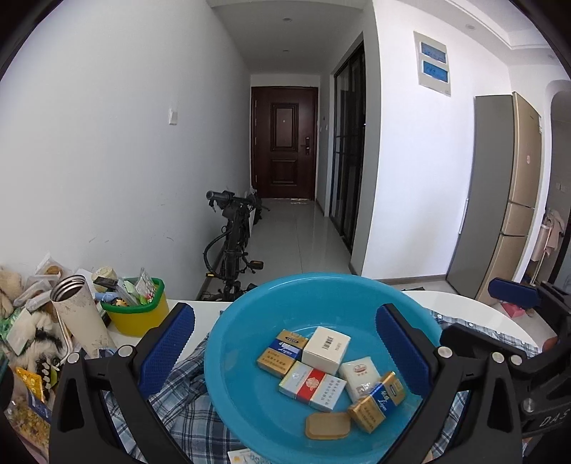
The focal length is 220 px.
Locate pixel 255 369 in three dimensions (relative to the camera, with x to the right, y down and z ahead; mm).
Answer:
(-48, 205, 306)

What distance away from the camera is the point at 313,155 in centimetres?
384.6

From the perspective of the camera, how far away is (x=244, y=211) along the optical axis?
1023 mm

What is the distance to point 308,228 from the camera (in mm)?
2959

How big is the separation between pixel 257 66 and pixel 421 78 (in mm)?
2891

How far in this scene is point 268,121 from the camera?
3.578 metres

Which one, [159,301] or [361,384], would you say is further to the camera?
[159,301]

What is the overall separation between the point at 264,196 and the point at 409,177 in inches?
123.44

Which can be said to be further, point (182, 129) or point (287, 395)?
point (182, 129)

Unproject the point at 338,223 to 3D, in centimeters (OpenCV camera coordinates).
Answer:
(71.7, -24.1, 291.4)

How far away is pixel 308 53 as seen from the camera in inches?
86.64

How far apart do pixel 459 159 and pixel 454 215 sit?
1.573 feet

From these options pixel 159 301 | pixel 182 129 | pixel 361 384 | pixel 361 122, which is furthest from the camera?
pixel 361 122

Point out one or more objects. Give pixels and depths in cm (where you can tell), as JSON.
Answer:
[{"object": "gold-and-blue pack", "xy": [378, 401], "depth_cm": 22.0}, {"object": "plaid shirt", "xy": [178, 396], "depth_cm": 22.7}, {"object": "white box", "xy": [326, 349], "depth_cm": 29.5}, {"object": "folded bike", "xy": [233, 246], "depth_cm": 108.8}, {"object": "white steel tumbler", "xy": [80, 314]}, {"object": "blue plastic basin", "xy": [249, 314], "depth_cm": 33.8}]

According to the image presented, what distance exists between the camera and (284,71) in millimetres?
3072

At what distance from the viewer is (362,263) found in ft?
5.510

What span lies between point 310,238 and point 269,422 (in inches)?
97.55

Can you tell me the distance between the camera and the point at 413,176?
4.417 feet
